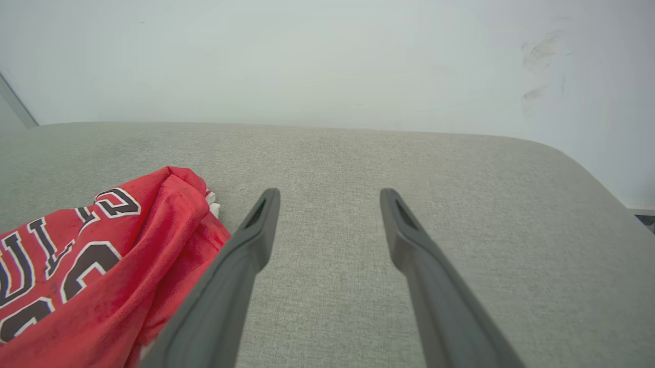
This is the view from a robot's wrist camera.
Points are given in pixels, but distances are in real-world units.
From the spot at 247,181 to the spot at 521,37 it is 57 cm.
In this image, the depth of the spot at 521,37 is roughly 46 cm.
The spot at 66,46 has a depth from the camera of 59 cm.
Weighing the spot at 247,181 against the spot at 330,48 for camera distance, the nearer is the spot at 247,181.
